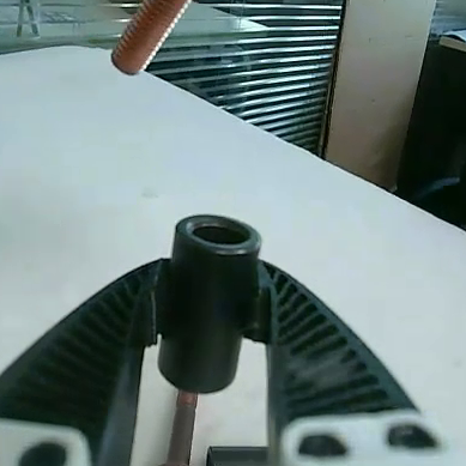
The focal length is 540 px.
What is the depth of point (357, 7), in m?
1.46
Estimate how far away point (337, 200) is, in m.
0.53
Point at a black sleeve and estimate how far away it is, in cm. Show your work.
Pixel: (210, 319)
Opposite edges: (204, 394), (213, 215)
Size in pixels = √((213 - 204)² + (394 - 215)²) = 179 px
Actual size ≈ 4.4 cm
Depth = focal length · actual size / size in pixels = 540 · 4.4 / 179 = 13.3 cm
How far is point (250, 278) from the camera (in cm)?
12.6
